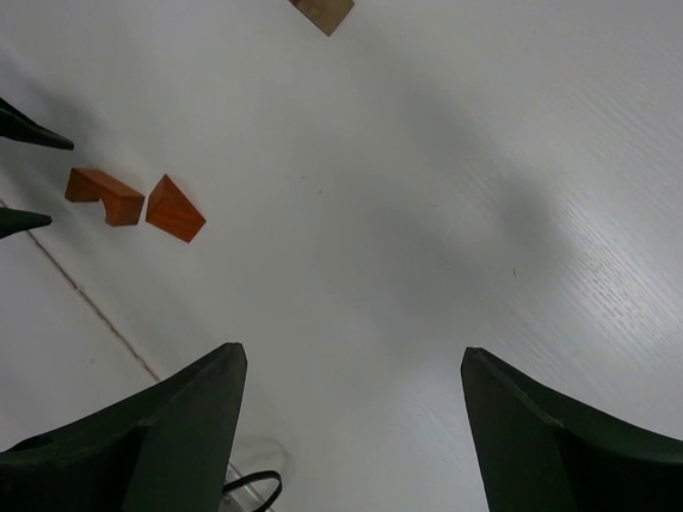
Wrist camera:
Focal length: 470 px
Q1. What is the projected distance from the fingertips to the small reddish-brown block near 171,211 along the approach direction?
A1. 231 millimeters

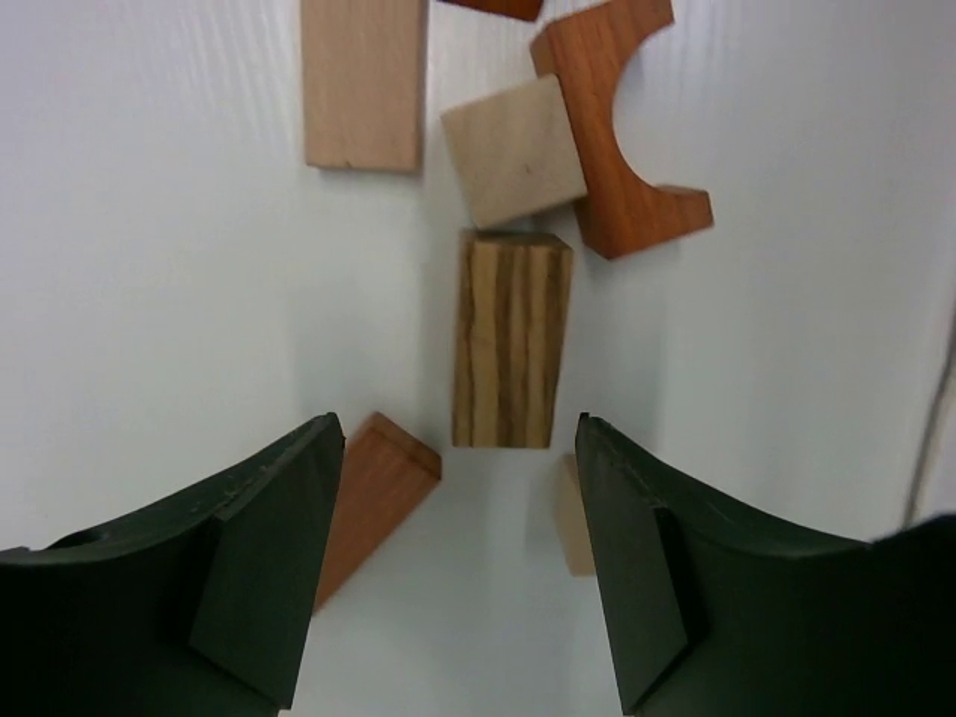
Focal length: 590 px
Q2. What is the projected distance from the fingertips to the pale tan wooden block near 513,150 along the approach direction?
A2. 51 millimeters

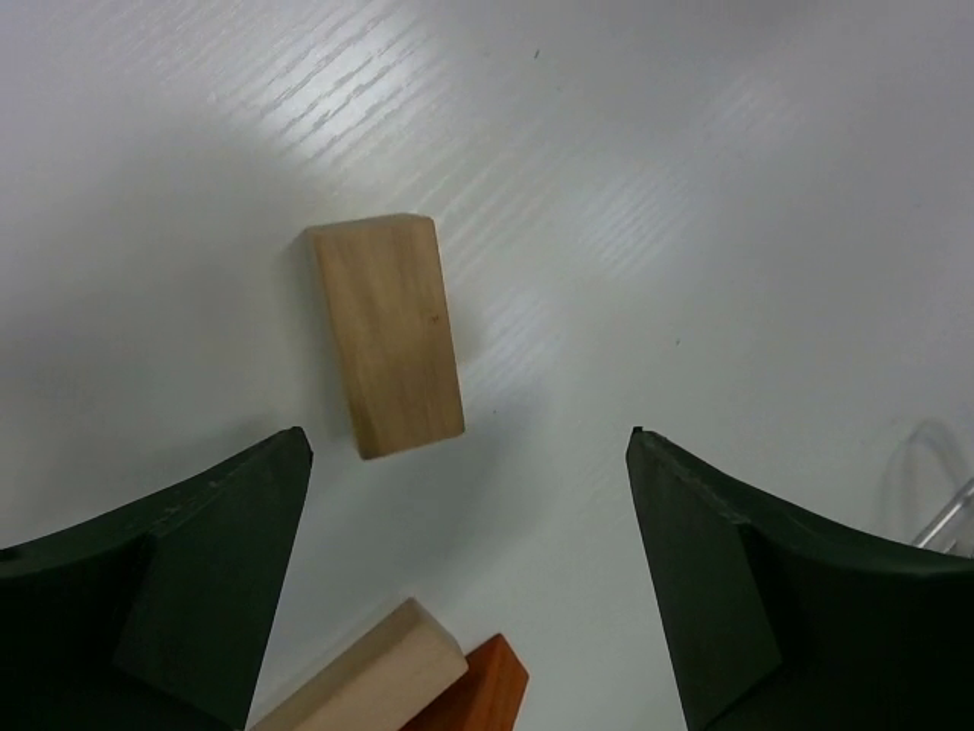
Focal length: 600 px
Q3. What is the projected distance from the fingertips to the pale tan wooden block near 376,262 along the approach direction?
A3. 29 millimeters

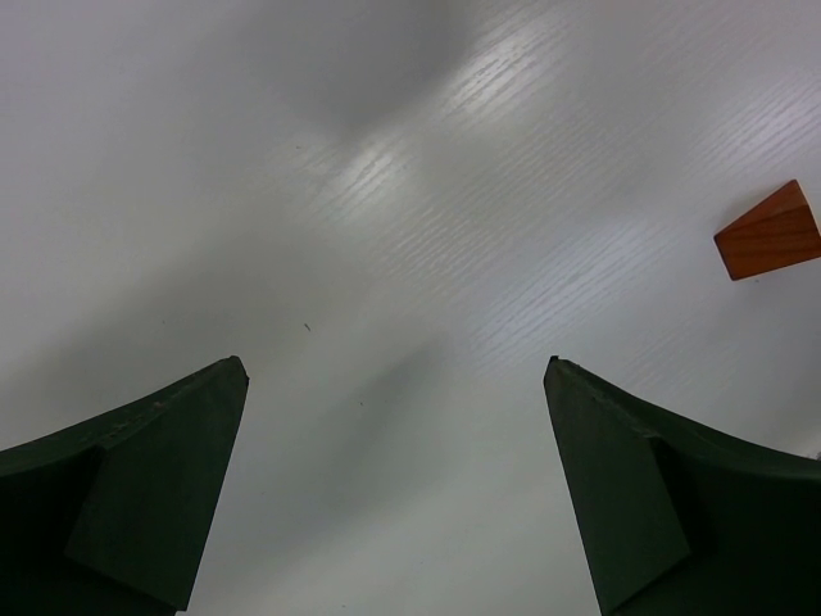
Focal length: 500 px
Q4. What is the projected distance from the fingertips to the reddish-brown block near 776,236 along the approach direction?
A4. 106 millimeters

